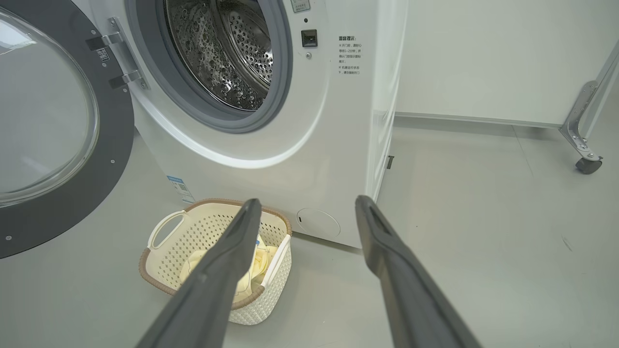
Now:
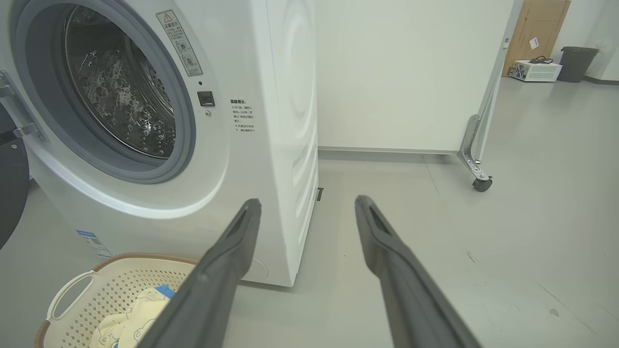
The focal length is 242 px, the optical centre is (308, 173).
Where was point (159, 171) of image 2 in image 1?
[249, 121]
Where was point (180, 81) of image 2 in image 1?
[284, 19]
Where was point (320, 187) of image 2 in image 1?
[390, 155]
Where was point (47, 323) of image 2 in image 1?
[148, 250]
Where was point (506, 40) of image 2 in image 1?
out of view
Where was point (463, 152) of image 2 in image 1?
[568, 127]
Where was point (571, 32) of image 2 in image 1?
out of view
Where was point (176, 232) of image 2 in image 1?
[258, 182]
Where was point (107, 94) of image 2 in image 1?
[194, 48]
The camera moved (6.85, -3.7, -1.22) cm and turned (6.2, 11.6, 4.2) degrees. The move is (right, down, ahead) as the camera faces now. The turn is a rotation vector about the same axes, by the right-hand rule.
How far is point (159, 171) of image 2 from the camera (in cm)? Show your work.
In image 1: (249, 121)
Lens distortion: small
With the camera's turn undone = (249, 121) rotated by (-6.2, -11.6, -4.2) degrees = (192, 152)
Shift in x = 192 - 159 = 33 px
Pixels from centre = 192 - 308 = -116 px
Depth = (focal length * move right - pixels from centre * move ahead) / shift = (242 * 6.85 - (-116) * (-1.22)) / 33 = (1657.7 - 141.52) / 33 = 1516.18 / 33 = 45.9 cm
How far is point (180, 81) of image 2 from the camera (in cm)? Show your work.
In image 1: (284, 19)
Lens distortion: small
With the camera's turn undone = (284, 19) rotated by (-6.2, -11.6, -4.2) degrees = (226, 52)
Shift in x = 226 - 180 = 46 px
Pixels from centre = 226 - 308 = -82 px
Depth = (focal length * move right - pixels from centre * move ahead) / shift = (242 * 6.85 - (-82) * (-1.22)) / 46 = (1657.7 - 100.04) / 46 = 1557.66 / 46 = 33.9 cm
